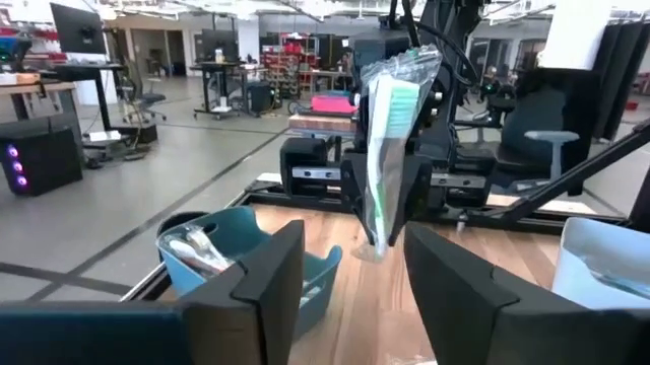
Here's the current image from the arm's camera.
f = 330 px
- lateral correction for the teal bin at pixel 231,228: left
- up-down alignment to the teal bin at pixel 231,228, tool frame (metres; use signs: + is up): -0.165
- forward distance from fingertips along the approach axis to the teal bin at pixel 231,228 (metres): 0.327
